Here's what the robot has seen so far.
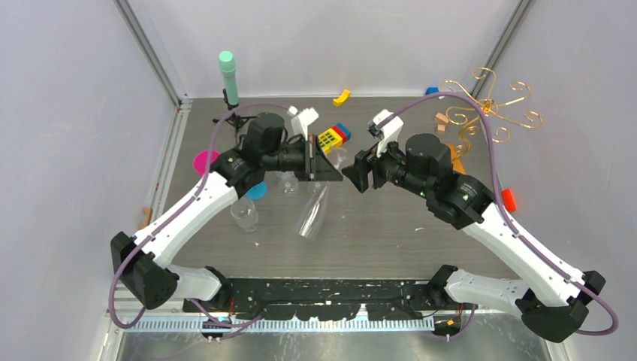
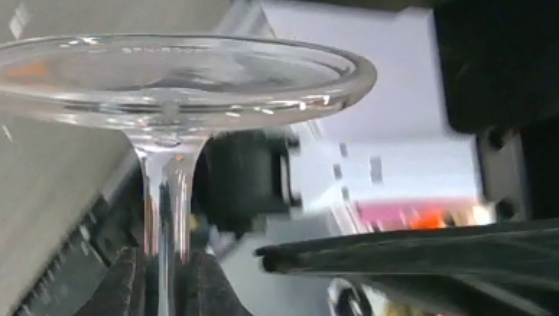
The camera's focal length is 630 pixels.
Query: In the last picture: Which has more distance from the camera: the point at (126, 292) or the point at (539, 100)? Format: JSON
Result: {"estimate": "point at (539, 100)"}
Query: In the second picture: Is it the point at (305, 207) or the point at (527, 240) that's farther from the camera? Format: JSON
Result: {"estimate": "point at (305, 207)"}
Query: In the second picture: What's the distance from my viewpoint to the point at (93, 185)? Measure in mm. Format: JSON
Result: {"estimate_mm": 519}
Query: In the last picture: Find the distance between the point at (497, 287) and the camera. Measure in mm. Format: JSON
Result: {"estimate_mm": 160}
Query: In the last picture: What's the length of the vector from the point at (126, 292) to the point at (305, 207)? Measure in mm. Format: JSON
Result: {"estimate_mm": 398}
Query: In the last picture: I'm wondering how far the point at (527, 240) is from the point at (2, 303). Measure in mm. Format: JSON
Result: {"estimate_mm": 397}
